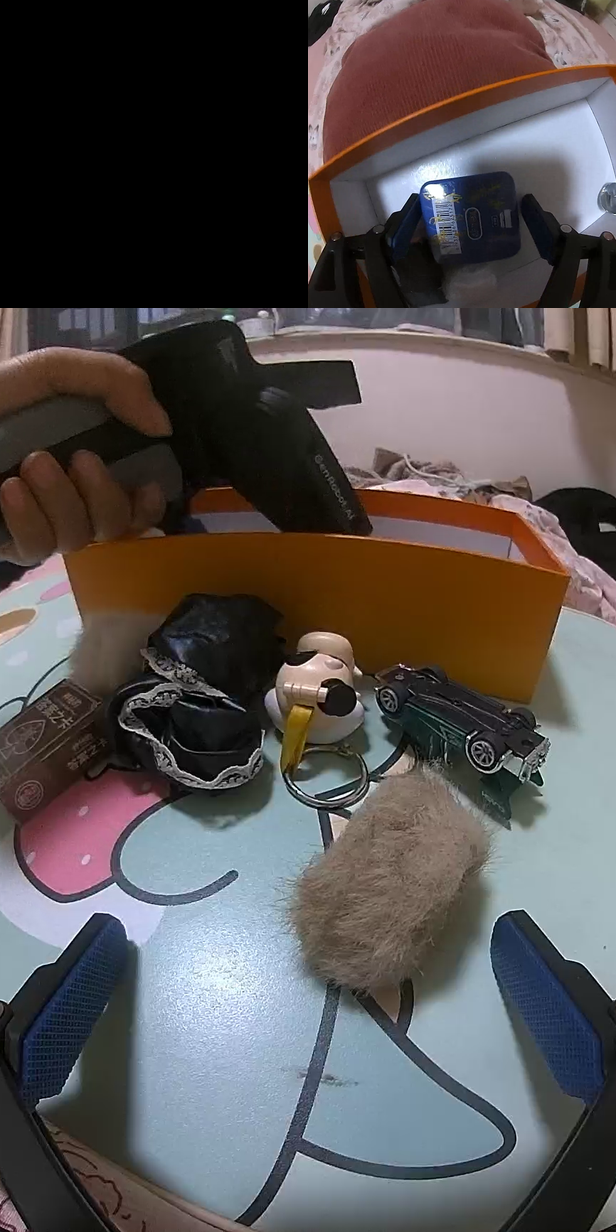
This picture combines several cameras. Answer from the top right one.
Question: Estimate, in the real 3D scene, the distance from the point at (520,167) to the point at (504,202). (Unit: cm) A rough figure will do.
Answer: 4 cm

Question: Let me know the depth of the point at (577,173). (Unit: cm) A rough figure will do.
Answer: 12 cm

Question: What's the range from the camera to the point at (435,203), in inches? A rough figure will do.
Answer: 4 in

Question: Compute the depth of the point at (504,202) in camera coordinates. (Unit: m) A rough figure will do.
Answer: 0.10 m

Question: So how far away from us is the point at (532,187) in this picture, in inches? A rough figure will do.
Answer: 5 in

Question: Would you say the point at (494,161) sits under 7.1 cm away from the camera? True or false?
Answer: false

